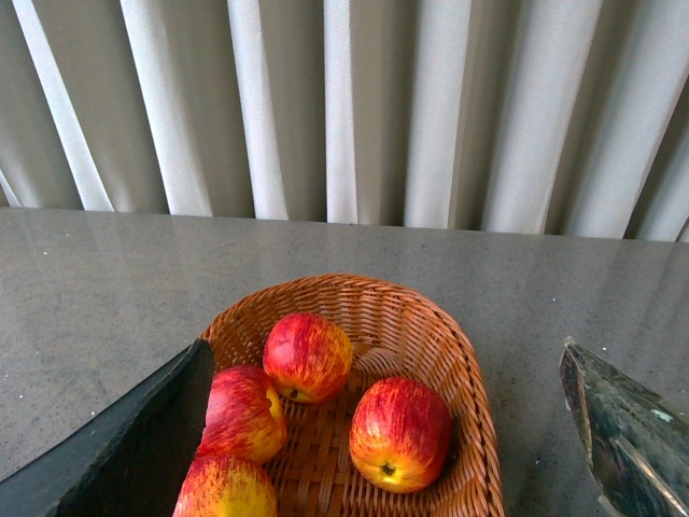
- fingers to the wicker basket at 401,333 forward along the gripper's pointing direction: 25.2 centimeters.
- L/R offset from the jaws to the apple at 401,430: Right 2.8 centimeters.
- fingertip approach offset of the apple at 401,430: 10.6 centimeters.
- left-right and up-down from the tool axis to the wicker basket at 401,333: Right 4.7 centimeters and down 19.8 centimeters.
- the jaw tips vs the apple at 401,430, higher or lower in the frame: Higher.
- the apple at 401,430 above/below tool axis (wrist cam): Down 15.8 centimeters.
